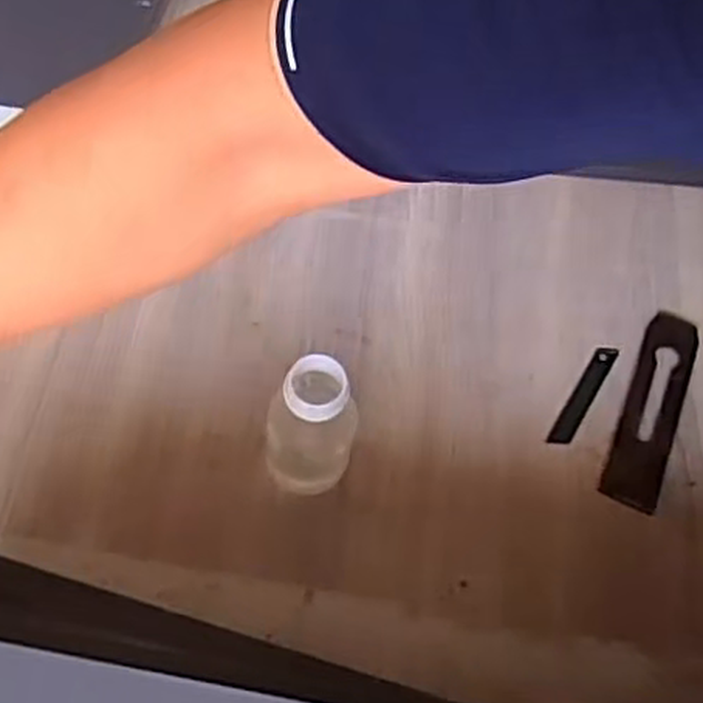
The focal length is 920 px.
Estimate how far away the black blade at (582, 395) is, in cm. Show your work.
Opposite edges: (609, 347), (556, 444)
True size ≈ 8.7 cm
Size in the image = √((609 - 556)² + (444 - 347)²) = 111 px
Depth = focal length × true size / size in the image = 920 × 8.7 / 111 = 72.1 cm
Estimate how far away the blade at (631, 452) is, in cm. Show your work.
Opposite edges: (676, 314), (625, 505)
True size ≈ 15.4 cm
Size in the image = √((676 - 625)² + (505 - 314)²) = 198 px
Depth = focal length × true size / size in the image = 920 × 15.4 / 198 = 71.6 cm
